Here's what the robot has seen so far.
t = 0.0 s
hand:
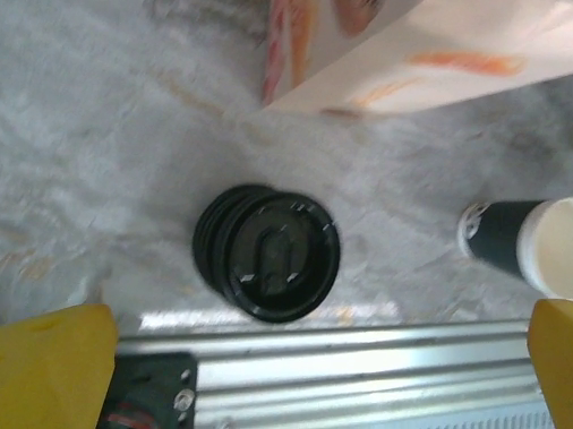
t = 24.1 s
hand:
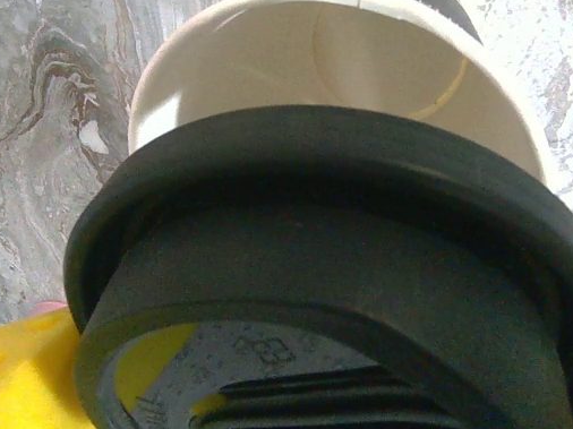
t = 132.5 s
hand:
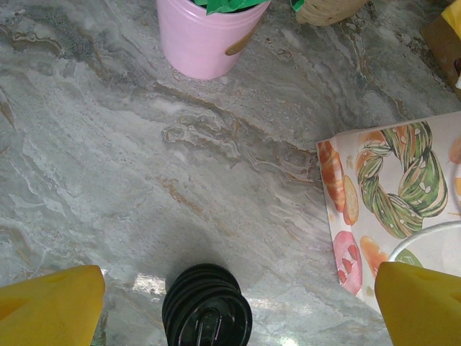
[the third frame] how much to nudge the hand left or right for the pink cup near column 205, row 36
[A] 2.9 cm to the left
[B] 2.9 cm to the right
A
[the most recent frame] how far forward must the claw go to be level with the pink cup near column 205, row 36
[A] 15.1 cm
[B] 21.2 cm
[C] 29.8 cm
B
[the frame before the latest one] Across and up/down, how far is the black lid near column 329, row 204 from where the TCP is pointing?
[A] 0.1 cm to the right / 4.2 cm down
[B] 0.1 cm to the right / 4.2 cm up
B
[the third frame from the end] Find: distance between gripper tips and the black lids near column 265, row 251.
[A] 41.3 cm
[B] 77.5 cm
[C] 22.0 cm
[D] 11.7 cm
C
